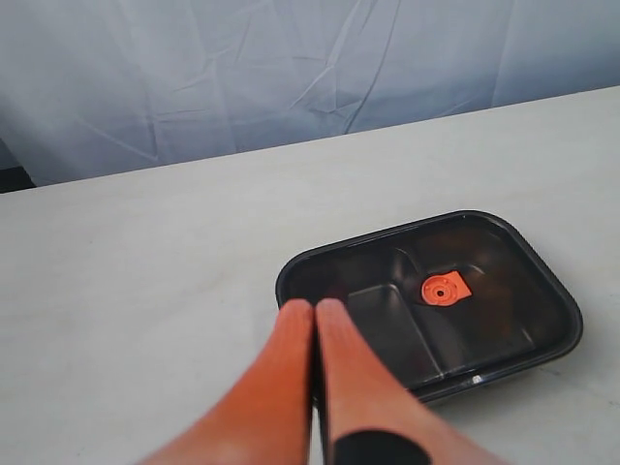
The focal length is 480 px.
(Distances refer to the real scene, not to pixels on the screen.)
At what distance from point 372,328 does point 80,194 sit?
0.403 metres

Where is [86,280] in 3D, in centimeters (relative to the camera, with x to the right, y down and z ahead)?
(-23.3, 7.3, 50.6)

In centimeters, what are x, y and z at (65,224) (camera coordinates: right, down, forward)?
(-28.6, 1.5, 56.7)

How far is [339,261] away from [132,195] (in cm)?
30.2

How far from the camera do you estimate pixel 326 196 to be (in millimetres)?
576

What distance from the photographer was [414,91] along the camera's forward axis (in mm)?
720

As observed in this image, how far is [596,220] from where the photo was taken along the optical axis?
52.6cm

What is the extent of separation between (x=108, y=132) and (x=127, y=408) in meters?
0.397

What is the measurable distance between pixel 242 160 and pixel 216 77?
116 mm

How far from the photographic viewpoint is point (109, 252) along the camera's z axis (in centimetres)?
53.2

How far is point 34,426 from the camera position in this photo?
1.314 ft

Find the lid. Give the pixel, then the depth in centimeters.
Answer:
[504, 321], 41.1 centimeters

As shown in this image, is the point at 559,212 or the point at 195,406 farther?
the point at 559,212

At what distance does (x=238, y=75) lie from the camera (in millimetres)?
640

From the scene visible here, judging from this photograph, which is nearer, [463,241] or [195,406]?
[195,406]

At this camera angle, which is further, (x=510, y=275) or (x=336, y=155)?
(x=336, y=155)

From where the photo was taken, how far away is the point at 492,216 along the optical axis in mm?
453

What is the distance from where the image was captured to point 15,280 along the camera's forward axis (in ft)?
1.676
